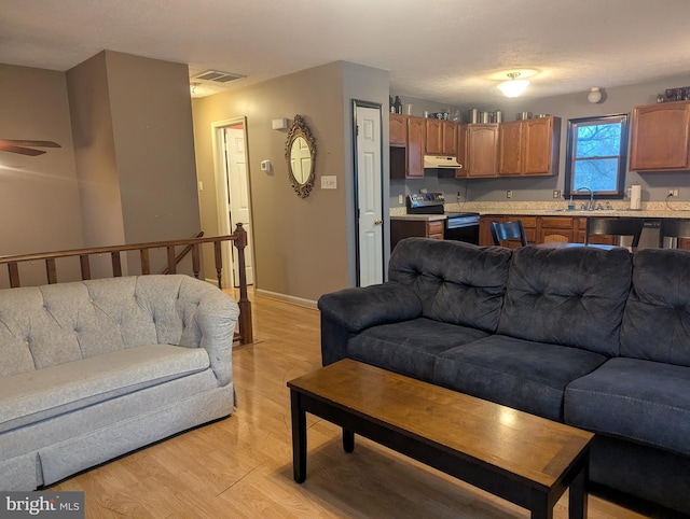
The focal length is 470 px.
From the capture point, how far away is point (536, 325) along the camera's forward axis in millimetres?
2533

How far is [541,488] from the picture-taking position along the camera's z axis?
4.29 ft

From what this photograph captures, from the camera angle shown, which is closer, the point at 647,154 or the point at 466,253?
the point at 466,253

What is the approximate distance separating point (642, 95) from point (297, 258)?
4.74 meters

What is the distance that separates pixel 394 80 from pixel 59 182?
3.71m

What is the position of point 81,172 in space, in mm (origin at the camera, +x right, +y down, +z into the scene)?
(-2668, -878, 4766)

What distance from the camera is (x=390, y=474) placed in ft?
7.00

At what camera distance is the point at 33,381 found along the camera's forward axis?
215cm

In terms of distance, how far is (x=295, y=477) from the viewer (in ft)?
6.83

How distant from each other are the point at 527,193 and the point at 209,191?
4.55m

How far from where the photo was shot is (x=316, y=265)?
4969mm

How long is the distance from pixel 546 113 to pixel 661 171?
1697 mm

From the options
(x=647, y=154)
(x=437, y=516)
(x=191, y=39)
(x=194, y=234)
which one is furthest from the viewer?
(x=647, y=154)

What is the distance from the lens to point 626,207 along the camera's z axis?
6.08 m

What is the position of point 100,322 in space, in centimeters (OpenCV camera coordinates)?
(-137, 35, 264)

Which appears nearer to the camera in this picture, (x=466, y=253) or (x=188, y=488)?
(x=188, y=488)

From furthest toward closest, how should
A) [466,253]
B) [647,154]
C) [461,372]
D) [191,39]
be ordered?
1. [647,154]
2. [191,39]
3. [466,253]
4. [461,372]

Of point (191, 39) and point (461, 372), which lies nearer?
point (461, 372)

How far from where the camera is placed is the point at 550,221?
6.18 meters

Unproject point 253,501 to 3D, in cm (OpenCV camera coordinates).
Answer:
(-38, 101, 196)

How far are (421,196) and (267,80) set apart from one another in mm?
2632

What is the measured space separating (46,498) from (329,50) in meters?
3.68

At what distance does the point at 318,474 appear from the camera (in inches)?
84.5
